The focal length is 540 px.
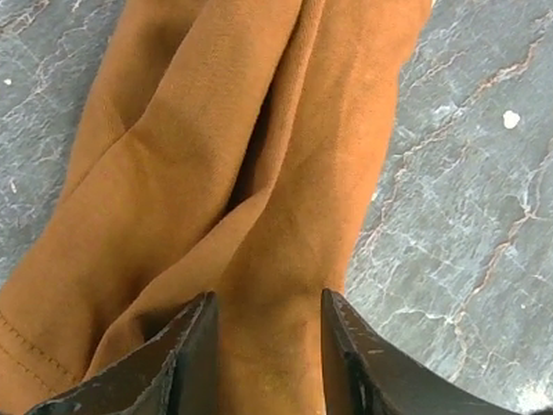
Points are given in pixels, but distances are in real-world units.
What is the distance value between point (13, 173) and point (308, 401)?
0.339 ft

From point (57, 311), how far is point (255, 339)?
0.052 meters

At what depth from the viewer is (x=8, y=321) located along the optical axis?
0.132 metres

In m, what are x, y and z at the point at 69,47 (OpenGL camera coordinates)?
(-0.059, 0.045, -0.156)

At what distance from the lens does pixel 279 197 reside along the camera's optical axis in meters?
0.147

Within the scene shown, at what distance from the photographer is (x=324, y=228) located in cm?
14.9

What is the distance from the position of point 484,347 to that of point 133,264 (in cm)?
12.9

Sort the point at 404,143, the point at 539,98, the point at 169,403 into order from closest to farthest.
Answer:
1. the point at 169,403
2. the point at 404,143
3. the point at 539,98

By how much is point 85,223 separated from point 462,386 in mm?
138

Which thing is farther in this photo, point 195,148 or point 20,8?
point 20,8

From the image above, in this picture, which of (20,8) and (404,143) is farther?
(404,143)

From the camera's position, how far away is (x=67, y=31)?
156mm

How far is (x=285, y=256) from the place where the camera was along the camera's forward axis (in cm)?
14.8

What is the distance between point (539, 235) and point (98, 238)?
160mm

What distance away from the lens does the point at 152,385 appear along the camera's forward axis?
0.083m

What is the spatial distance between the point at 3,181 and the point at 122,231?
4.0 centimetres

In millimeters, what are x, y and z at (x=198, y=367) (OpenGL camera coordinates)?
(-16, -32, -108)

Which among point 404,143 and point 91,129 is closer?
point 91,129

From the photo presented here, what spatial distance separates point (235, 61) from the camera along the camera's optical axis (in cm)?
12.8

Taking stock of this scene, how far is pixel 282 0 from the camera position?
132 millimetres

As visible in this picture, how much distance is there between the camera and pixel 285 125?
0.141 m

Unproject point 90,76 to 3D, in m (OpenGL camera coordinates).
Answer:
(-0.053, 0.037, -0.157)

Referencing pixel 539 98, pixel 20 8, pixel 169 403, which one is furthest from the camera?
pixel 539 98
